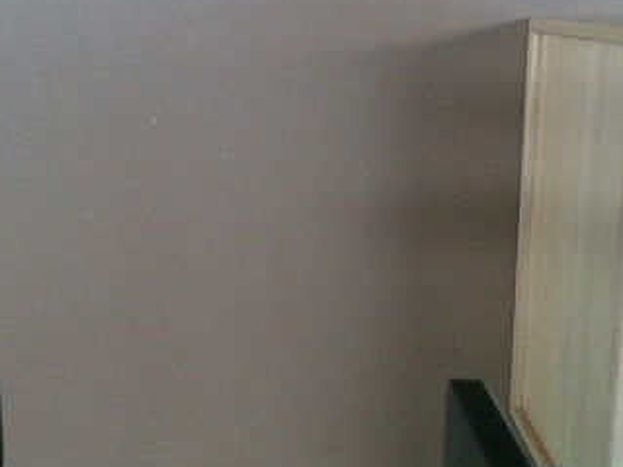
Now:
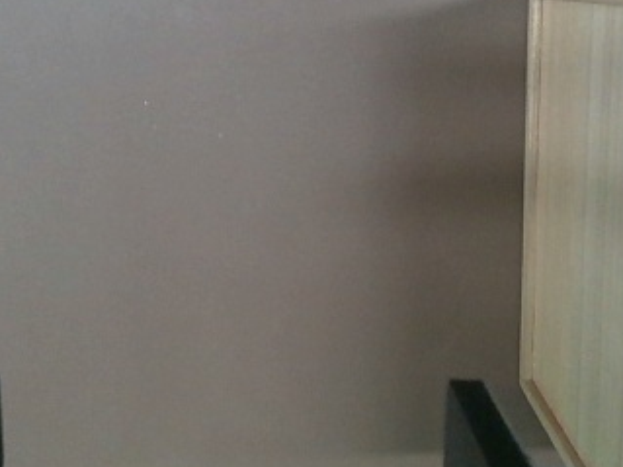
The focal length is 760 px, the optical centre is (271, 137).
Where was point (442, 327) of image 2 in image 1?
[435, 351]
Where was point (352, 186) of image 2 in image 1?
[351, 209]
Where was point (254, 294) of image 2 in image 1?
[252, 311]
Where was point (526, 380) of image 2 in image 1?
[515, 407]
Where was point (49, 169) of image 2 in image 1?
[57, 181]
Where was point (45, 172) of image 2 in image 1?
[54, 184]
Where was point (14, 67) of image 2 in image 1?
[28, 81]
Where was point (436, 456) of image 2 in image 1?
out of view
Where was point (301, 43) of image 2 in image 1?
[307, 69]
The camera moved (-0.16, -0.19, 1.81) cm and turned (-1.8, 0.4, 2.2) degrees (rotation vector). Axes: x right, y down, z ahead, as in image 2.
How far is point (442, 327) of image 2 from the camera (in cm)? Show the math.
In image 1: (435, 351)
Lens distortion: small
With the camera's turn undone = (435, 351) rotated by (1.8, -0.4, -2.2) degrees = (436, 319)
Shift in y = 319 − 327 = -8 px, too small to triangulate
Depth ≈ 65.0 cm
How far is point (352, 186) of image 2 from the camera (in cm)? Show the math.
In image 1: (351, 209)
Lens distortion: small
With the camera's turn undone = (351, 209) rotated by (1.8, -0.4, -2.2) degrees = (348, 182)
Shift in x = 348 − 352 = -4 px, too small to triangulate
Depth ≈ 62.7 cm
